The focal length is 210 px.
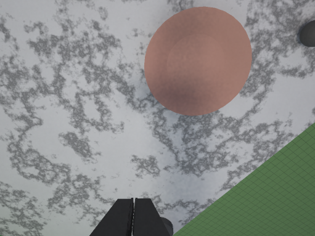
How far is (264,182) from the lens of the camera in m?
1.31

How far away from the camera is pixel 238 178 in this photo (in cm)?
49.2

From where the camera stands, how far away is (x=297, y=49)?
364 millimetres

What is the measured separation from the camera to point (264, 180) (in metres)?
1.30

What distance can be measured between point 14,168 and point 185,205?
1.379ft

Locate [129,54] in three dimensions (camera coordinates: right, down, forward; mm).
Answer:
(-49, -110, 364)

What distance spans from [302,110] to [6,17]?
1.811 ft

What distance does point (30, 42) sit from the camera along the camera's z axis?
1.160ft

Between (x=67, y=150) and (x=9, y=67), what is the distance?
0.19 meters

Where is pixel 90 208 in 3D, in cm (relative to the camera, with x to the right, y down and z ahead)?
(-17.5, 23.6, 53.4)

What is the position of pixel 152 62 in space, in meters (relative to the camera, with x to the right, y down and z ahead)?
(-0.010, -0.093, 0.353)

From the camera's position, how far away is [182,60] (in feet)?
1.20

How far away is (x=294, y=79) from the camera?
1.268 ft

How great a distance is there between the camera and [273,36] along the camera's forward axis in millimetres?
354

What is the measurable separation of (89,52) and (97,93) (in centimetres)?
7.4

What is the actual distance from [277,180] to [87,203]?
48.27 inches

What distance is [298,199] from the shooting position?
54.42 inches
